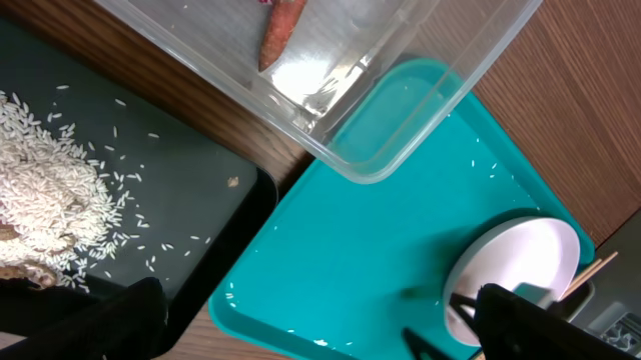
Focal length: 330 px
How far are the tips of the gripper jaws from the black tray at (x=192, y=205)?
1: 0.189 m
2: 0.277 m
1
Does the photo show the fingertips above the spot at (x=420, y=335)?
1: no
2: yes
2
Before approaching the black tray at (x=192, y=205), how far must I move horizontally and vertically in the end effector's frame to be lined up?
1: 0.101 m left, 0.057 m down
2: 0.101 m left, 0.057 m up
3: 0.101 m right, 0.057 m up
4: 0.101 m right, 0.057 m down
1
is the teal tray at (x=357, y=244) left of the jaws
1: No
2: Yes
1
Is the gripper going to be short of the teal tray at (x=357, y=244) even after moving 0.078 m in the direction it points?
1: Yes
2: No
1
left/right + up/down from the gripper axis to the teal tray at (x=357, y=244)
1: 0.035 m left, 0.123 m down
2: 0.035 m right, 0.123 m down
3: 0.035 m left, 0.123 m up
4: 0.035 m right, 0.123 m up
2
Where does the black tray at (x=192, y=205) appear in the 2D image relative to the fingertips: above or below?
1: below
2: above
2
